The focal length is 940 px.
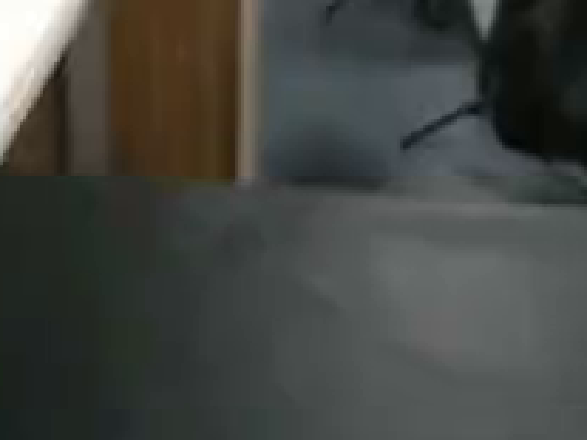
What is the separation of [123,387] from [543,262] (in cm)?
19.9

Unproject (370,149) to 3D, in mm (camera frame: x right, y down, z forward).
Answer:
(204, -180, 2455)

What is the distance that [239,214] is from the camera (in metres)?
0.439

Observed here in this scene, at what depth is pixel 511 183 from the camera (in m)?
2.336

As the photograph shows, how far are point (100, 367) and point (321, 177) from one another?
6.506 ft

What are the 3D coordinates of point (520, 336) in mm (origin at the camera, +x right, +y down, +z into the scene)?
(92, 47, 369)

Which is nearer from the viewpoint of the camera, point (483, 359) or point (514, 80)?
point (483, 359)

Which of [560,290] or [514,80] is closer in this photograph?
[560,290]

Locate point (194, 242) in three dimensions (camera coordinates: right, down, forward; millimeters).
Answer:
(-43, 11, 417)

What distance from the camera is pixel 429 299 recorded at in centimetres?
38.7

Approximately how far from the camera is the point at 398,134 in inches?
100.43

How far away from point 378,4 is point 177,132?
2.616 meters

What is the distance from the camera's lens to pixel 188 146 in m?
1.036

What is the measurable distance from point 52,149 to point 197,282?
2.391 ft

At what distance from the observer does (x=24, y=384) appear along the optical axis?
0.327 meters

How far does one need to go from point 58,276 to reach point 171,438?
0.106 m

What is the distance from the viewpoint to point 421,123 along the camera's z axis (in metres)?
2.616

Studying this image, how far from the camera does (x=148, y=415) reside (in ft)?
1.044

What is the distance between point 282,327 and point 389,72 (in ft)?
8.668

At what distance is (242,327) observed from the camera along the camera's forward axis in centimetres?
36.5
